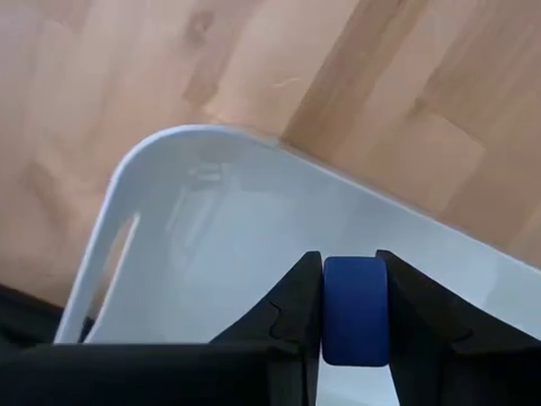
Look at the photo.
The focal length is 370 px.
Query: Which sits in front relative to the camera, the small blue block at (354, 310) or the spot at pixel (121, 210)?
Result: It looks like the small blue block at (354, 310) is nearer.
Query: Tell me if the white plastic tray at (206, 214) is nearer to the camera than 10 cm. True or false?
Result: False
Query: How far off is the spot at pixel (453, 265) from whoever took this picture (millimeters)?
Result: It's roughly 192 mm from the lens.
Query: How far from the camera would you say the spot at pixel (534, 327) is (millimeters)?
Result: I'd say 207 mm.
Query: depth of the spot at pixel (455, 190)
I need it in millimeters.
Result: 182 mm or so.
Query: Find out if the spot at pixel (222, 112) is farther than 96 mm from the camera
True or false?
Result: True
